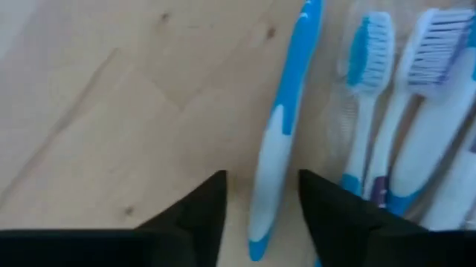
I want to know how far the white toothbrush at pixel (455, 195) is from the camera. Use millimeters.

Approximately 88 millimeters.

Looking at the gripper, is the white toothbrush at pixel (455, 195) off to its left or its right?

The white toothbrush at pixel (455, 195)? right.

